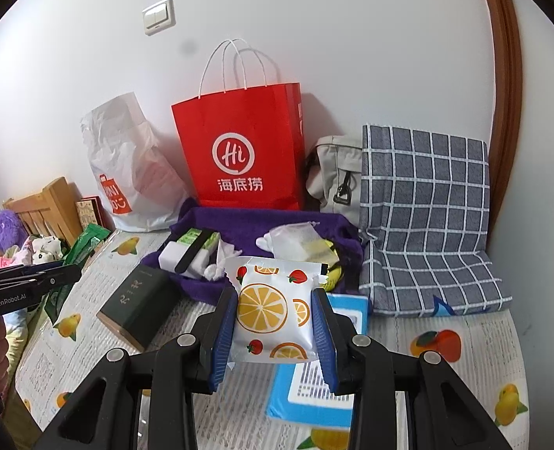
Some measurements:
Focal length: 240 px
Prompt: Could you check which is nearer to the camera, the surface at (432, 72) or the surface at (444, 342)?
A: the surface at (432, 72) B: the surface at (444, 342)
Response: B: the surface at (444, 342)

Prompt: How far is the surface at (432, 72) to the surface at (447, 294)?
A: 216 millimeters B: 443 millimeters
Response: B: 443 millimeters

Prompt: For the surface at (135, 114) and the surface at (81, 208), which is farther from the camera?
A: the surface at (81, 208) B: the surface at (135, 114)
Response: A: the surface at (81, 208)

Prompt: The surface at (383, 48) or the surface at (447, 294): which one is farther away from the camera?
A: the surface at (383, 48) B: the surface at (447, 294)
Response: A: the surface at (383, 48)

Prompt: Report the depth value at the surface at (299, 345).
A: 70 millimeters B: 105 millimeters C: 238 millimeters D: 158 millimeters
Response: B: 105 millimeters

